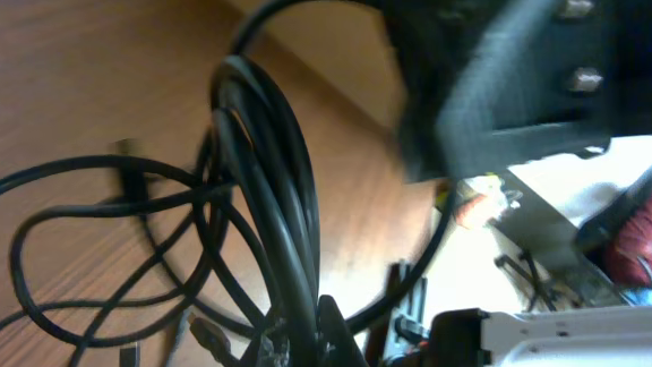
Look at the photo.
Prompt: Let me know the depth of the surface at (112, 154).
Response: 43.5 cm

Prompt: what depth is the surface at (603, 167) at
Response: 212.3 cm

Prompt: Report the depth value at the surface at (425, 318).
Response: 56.1 cm

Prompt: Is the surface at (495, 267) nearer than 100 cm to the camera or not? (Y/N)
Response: N

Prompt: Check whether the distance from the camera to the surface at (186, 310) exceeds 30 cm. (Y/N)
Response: Y

